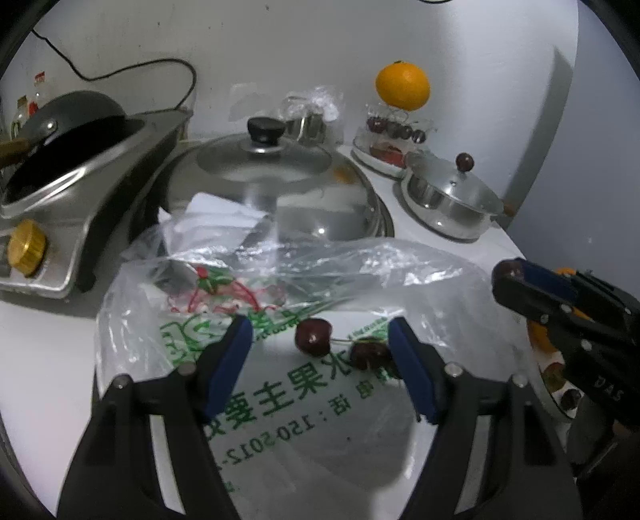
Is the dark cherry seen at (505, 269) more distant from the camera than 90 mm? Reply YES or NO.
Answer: YES
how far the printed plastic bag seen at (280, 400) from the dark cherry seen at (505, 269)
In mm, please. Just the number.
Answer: 166
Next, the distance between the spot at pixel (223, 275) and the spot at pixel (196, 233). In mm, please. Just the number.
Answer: 31
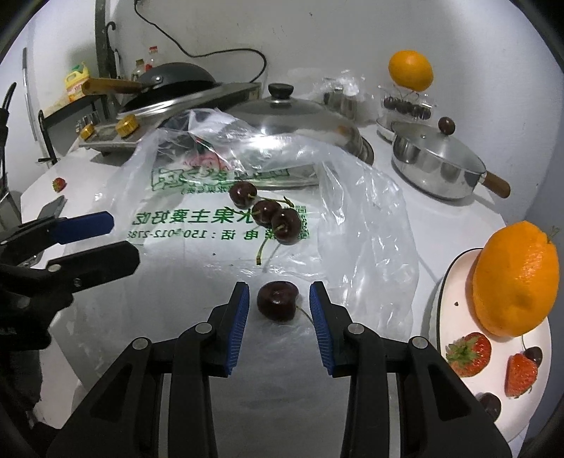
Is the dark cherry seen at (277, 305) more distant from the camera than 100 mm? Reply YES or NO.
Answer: YES
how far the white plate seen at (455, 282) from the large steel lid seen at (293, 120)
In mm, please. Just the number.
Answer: 279
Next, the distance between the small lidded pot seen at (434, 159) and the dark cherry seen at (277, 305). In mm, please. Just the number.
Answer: 256
